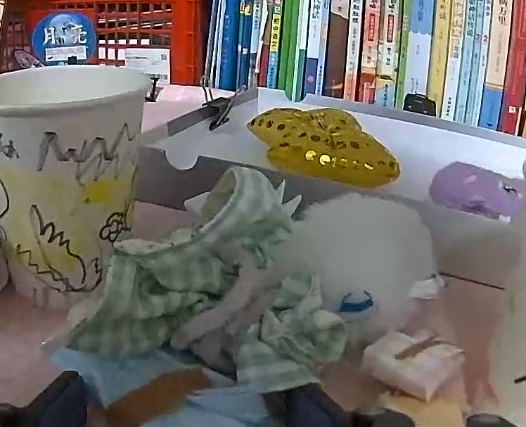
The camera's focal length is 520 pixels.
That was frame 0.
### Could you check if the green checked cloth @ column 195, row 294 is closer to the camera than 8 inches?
Yes

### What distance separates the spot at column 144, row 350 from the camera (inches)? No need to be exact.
6

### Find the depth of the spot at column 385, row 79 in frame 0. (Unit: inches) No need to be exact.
23

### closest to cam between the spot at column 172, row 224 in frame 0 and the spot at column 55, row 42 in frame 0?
spot at column 172, row 224 in frame 0

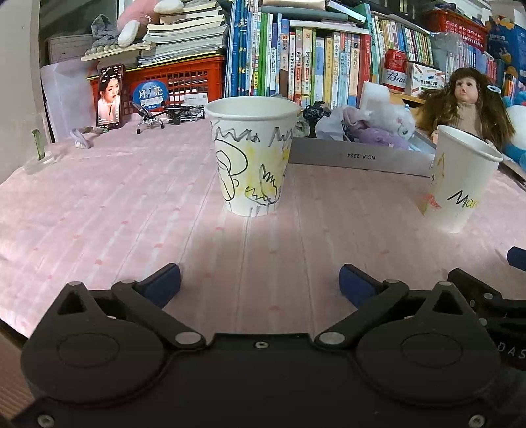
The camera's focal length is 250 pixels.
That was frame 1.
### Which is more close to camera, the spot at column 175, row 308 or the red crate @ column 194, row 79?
spot at column 175, row 308

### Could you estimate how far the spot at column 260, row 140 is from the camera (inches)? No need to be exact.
7

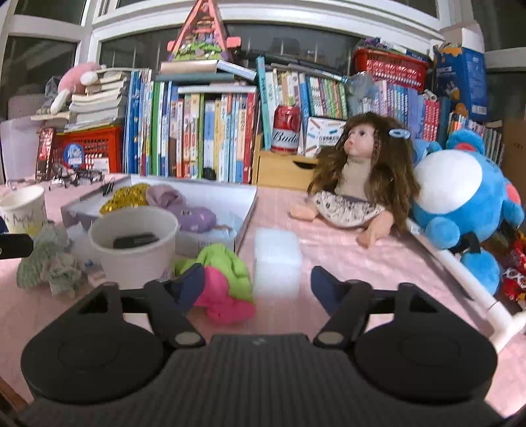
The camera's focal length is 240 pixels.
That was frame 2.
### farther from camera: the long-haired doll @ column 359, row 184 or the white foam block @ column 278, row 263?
long-haired doll

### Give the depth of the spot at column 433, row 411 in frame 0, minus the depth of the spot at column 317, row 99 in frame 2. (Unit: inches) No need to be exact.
-17

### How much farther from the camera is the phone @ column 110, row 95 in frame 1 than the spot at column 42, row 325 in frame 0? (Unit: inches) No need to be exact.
11

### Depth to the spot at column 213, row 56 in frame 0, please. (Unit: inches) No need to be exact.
24

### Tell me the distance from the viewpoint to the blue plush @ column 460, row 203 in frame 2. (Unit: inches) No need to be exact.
10

